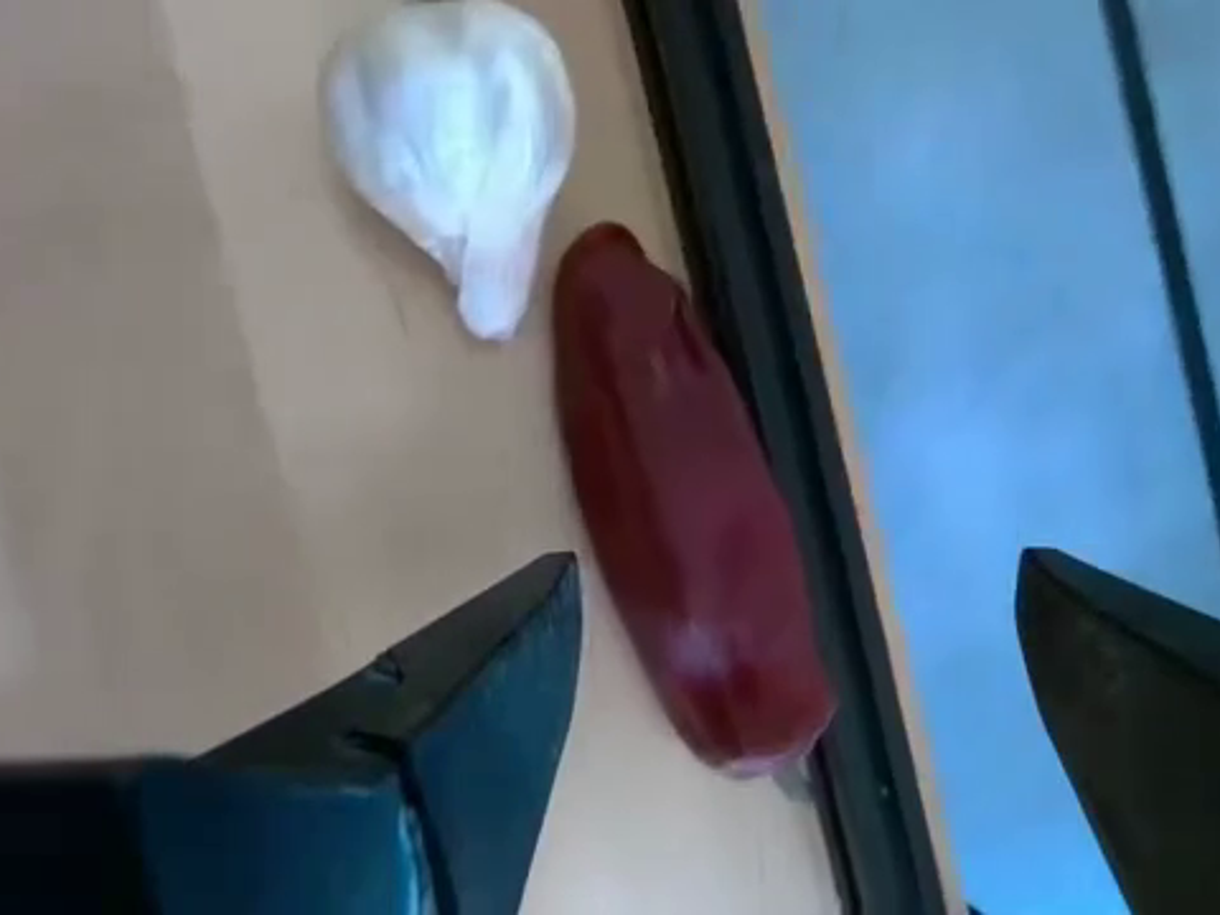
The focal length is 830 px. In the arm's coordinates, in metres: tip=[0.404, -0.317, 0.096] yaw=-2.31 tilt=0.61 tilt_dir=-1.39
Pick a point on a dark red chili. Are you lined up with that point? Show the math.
Dark red chili: pixel (690, 573)
Where the gripper would land if lowered straight down: (612, 581)
Error right in the image ≈ 0.014 m
Error up in the image ≈ 0.001 m
Image right, in the arm's axes = (cos(yaw), sin(yaw)) = (cos(-2.31), sin(-2.31)) = (-0.674, -0.739)
Image up, in the arm's axes = (-sin(yaw), cos(yaw)) = (0.739, -0.674)
Move = error right * image right + error up * image up = 0.014 * (-0.674, -0.739) + 0.001 * (0.739, -0.674) = (-0.009, -0.011) m
Goal = tip + move = (0.404, -0.317) + (-0.009, -0.011) = (0.395, -0.328) m
Length of the move = sqrt((-0.009)^2 + (-0.011)^2) = 0.014 m
Lined up (within 0.02 m)? 0.014 < 0.02, so yes
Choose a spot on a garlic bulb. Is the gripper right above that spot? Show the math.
Garlic bulb: pixel (461, 141)
Where the gripper would land if lowered straight down: (612, 581)
Error right in the image ≈ -0.038 m
Error up in the image ≈ 0.082 m
Image right, in the arm's axes = (cos(yaw), sin(yaw)) = (cos(-2.31), sin(-2.31)) = (-0.674, -0.739)
Image up, in the arm's axes = (-sin(yaw), cos(yaw)) = (0.739, -0.674)
Move = error right * image right + error up * image up = -0.038 * (-0.674, -0.739) + 0.082 * (0.739, -0.674) = (0.086, -0.027) m
Goal = tip + move = (0.404, -0.317) + (0.086, -0.027) = (0.490, -0.344) m
Length of the move = sqrt(0.086^2 + (-0.027)^2) = 0.090 m
Lined up (within 0.02 m)? 0.090 >= 0.02, so no
